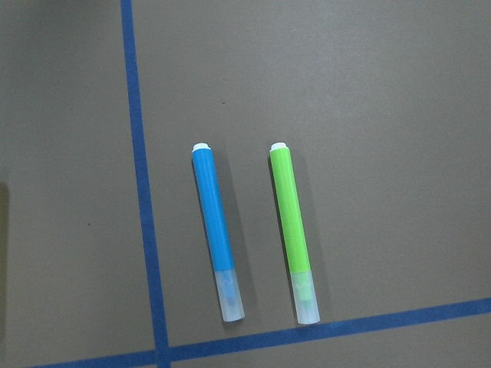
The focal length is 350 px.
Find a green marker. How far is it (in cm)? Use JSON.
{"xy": [292, 225], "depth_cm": 25.9}
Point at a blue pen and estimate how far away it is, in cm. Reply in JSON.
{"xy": [215, 224], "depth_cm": 26.1}
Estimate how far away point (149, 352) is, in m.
0.26
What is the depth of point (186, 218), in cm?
27.7
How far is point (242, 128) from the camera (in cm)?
29.0
